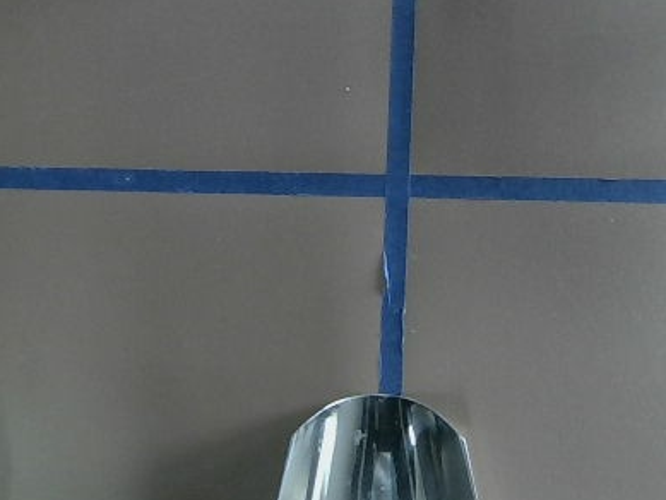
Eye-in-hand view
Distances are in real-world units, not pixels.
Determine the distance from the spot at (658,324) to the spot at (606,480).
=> 2.7 in
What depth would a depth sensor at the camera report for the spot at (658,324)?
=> 12.8 in
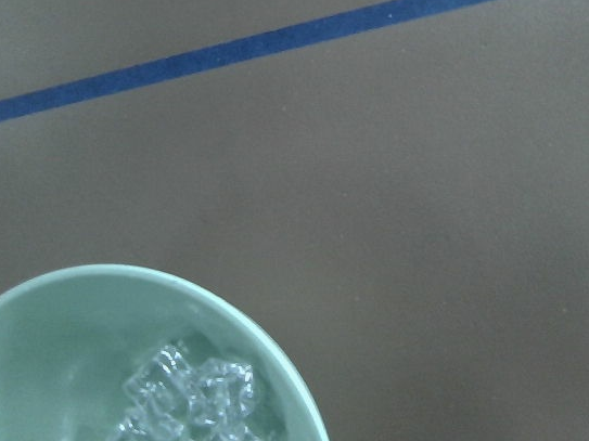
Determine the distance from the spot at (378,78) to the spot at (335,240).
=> 2.5 in
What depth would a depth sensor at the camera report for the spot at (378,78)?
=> 7.6 in
